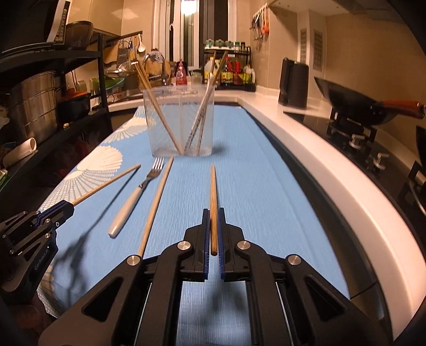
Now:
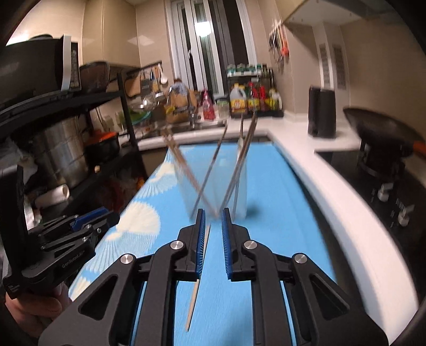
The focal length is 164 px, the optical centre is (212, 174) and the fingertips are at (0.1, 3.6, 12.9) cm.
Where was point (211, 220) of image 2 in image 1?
[176, 154]
